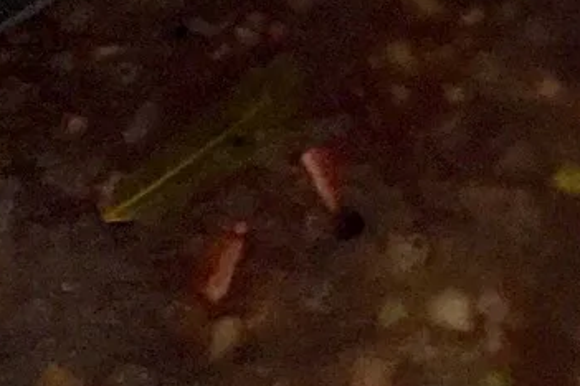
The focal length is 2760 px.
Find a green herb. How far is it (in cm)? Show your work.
Location: (210, 145)
Edge pixels: (108, 223), (301, 75)
Apparent size = sqrt((301 - 108)^2 + (223 - 75)^2) = 243 px
True size: about 5.2 cm
Depth = focal length * true size / apparent size = 2760 * 5.2 / 243 = 59.1 cm
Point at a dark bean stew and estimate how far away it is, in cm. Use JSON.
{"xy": [344, 302], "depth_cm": 55.9}
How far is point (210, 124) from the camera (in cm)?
58.6
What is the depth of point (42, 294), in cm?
55.6
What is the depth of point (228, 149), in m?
0.58
